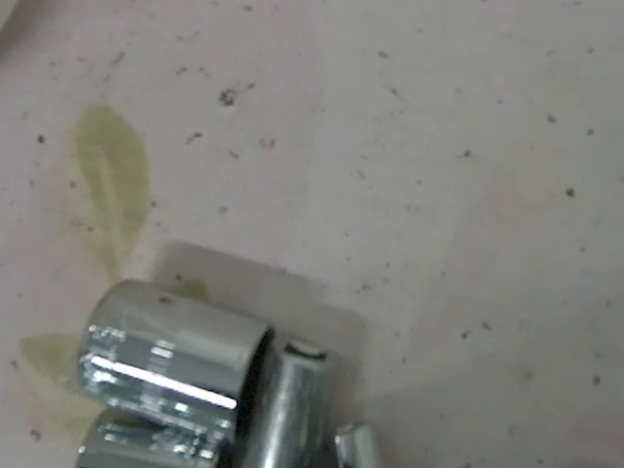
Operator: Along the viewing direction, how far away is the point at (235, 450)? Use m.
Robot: 0.105
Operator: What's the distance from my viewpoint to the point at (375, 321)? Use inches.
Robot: 4.2
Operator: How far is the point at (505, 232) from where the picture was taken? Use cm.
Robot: 10.3
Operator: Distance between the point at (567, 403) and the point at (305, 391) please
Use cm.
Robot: 4.2
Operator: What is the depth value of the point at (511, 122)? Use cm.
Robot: 10.2
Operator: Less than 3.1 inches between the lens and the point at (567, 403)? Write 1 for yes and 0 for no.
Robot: 0
